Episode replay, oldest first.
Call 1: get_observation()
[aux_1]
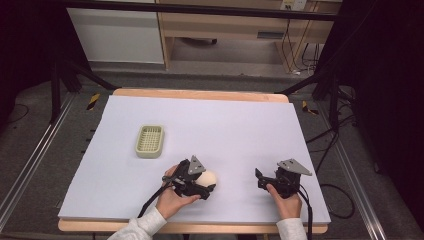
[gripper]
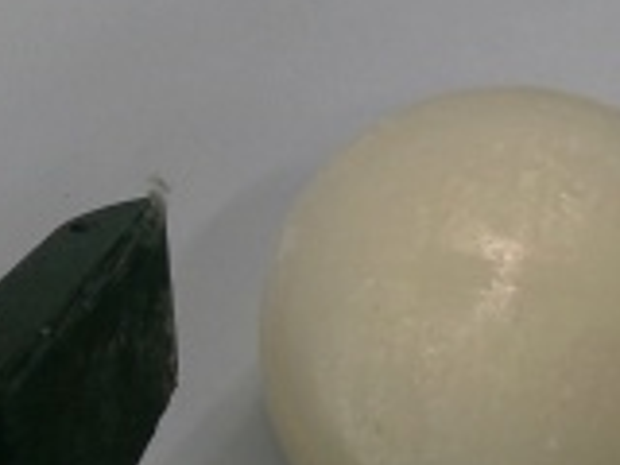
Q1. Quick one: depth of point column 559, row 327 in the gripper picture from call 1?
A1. Roughly 9.6 centimetres.

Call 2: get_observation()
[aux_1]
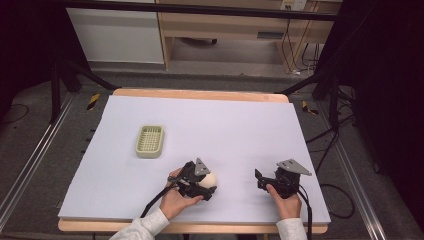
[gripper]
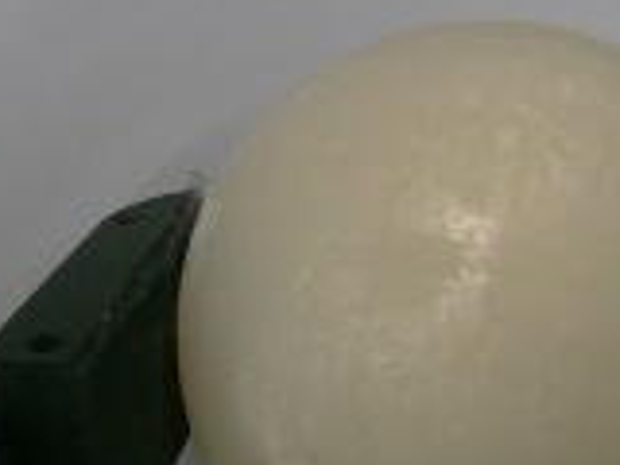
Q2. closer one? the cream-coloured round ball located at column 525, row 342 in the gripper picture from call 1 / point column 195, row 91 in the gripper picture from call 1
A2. The cream-coloured round ball located at column 525, row 342 in the gripper picture from call 1.

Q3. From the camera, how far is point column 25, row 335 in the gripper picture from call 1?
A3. Roughly 7.2 centimetres.

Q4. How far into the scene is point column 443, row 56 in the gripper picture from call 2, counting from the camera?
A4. Roughly 8.2 centimetres.

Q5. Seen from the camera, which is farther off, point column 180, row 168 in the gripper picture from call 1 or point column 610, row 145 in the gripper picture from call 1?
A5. Point column 180, row 168 in the gripper picture from call 1.

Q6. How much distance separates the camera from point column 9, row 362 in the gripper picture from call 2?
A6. Roughly 6.9 centimetres.

